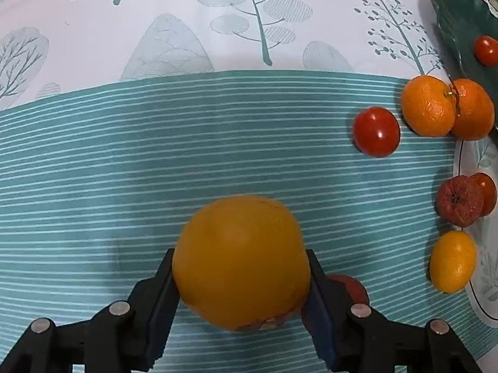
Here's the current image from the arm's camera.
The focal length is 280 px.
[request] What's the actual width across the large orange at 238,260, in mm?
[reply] 48mm
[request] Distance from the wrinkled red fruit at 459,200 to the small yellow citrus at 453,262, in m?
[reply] 0.037m
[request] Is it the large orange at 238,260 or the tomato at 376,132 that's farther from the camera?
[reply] the tomato
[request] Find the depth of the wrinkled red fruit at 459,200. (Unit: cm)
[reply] 12.4cm
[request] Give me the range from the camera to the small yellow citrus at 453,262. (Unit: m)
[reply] 0.114m
